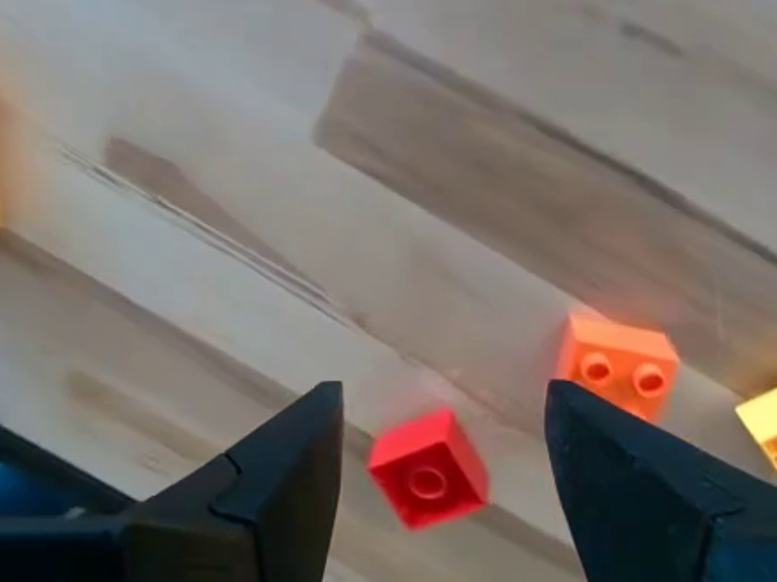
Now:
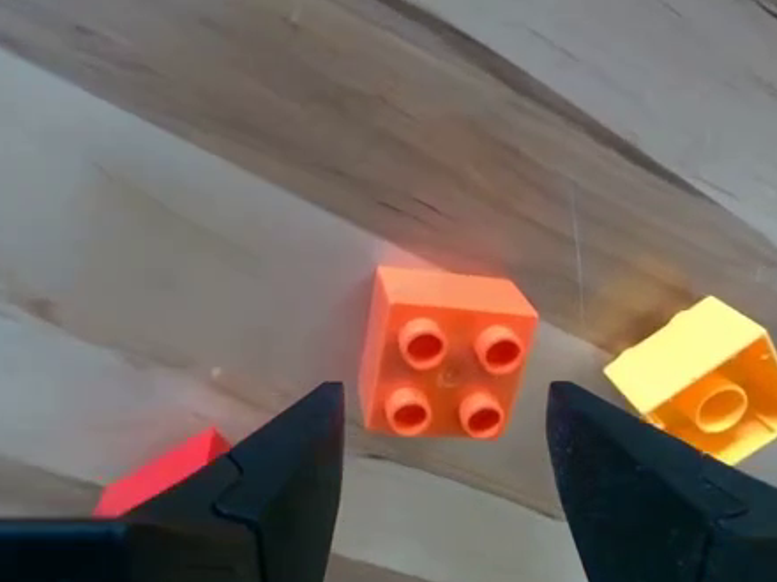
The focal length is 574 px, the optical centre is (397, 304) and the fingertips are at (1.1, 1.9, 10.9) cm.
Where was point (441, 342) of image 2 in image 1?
[609, 370]
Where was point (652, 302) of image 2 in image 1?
out of view
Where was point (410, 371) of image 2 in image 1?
[586, 386]
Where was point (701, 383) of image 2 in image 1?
out of view
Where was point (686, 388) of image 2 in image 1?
out of view
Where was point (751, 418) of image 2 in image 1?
out of view
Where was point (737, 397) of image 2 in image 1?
out of view
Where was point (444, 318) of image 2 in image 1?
[612, 354]
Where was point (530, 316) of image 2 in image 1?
[673, 360]
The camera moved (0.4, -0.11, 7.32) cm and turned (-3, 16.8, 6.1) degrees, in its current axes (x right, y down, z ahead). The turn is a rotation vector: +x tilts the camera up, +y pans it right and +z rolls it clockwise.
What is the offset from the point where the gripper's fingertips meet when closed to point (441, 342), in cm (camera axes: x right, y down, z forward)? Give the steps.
In image 1: (609, 370)
Lens distortion: small
Corrected for the turn = (609, 370) rotated by (3, -16.8, -6.1) degrees = (435, 324)
Disparity in y = 324 - 342 = -18 px
Pixels from centre = 324 - 304 = 20 px
Depth = (focal length * move down - pixels from centre * move ahead) / disparity = (574 * (-0.11) - 20 * 7.32) / (-18) = (-63.14 - 146.4) / (-18) = -209.54 / (-18) = 11.6 cm
Right of the camera = (x - centre x) * depth / focal length = (441 - 397) * 11.6 / 574 = 0.9 cm
Down from the camera = (y - centre y) * depth / focal length = (342 - 304) * 11.6 / 574 = 0.8 cm
From the fingertips = (right, down, depth) - fingertips = (0.9, 0.8, 11.6) - (1.1, 1.9, 10.9) = (-0.2, -1.1, 0.7) cm
Between the fingers? maybe
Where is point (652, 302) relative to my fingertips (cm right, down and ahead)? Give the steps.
In image 1: out of view, so can't triangulate
Depth: about 14.3 cm
Right of the camera = (x - centre x) * depth / focal length = (652 - 397) * 14.3 / 574 = 6.4 cm
Down from the camera = (y - centre y) * depth / focal length = (302 - 304) * 14.3 / 574 = 0.0 cm
From the fingertips = (right, down, depth) - fingertips = (6.4, 0.0, 14.3) - (1.1, 1.9, 10.9) = (5.3, -1.9, 3.4) cm
Between the fingers? no
